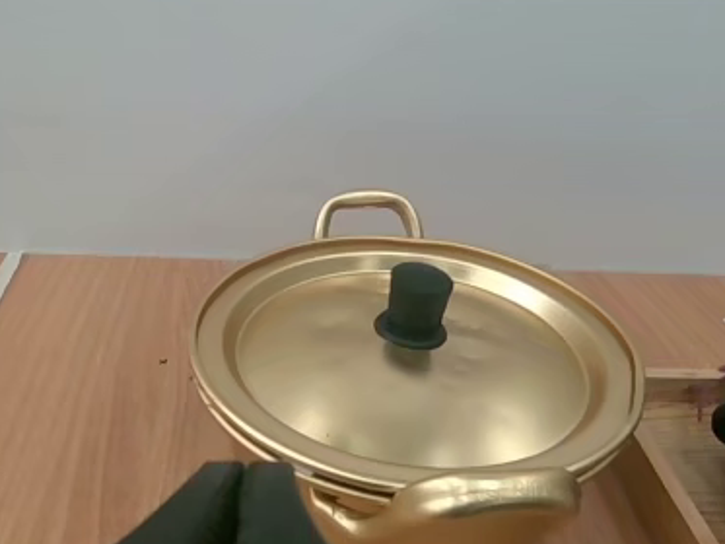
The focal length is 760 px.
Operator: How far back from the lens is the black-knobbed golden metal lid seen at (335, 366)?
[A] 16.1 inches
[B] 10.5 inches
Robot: [B]
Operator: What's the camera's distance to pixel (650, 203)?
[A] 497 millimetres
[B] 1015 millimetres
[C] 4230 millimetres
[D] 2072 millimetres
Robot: [A]
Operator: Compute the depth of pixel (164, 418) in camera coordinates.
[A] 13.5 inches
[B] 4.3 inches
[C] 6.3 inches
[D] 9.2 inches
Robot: [A]
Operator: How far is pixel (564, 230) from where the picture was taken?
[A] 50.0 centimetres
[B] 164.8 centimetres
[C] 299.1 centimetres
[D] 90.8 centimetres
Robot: [A]
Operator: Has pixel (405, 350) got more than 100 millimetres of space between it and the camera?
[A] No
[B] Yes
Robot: [B]
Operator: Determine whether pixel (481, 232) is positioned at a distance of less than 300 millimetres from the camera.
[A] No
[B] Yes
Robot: [A]
